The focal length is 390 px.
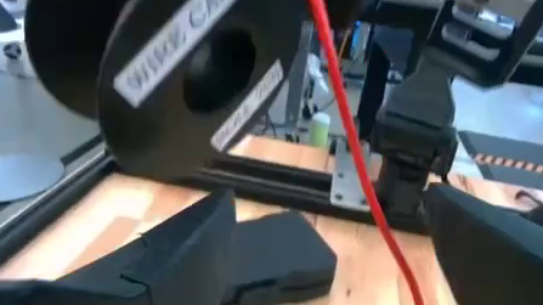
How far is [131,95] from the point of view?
3.42 inches

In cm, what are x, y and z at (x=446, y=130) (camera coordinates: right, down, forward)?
(18.4, -2.3, 40.4)

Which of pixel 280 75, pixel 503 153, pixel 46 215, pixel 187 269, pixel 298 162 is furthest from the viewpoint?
pixel 503 153

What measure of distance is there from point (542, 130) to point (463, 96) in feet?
2.36

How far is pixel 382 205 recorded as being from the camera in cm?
46.2

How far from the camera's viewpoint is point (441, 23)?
0.465ft

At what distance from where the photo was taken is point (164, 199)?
0.47 m

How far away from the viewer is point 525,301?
0.07m

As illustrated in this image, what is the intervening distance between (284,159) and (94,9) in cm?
49.3

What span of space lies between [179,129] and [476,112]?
349.5 cm

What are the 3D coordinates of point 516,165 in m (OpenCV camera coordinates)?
(1.506, 0.083, 2.327)

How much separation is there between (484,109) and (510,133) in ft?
1.47

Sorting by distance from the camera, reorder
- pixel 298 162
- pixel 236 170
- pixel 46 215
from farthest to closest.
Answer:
pixel 298 162 → pixel 236 170 → pixel 46 215

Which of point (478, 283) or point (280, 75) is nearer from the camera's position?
point (478, 283)

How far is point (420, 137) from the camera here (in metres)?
0.41

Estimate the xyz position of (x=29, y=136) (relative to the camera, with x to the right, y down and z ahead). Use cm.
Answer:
(-124.2, -8.3, 207.4)

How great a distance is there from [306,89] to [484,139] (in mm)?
1371

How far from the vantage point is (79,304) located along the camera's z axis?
4.6cm

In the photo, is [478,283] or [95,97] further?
[95,97]

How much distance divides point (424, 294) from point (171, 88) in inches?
14.48

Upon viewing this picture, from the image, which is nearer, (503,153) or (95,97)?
(95,97)

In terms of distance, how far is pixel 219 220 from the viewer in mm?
96

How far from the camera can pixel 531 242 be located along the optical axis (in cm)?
6.8
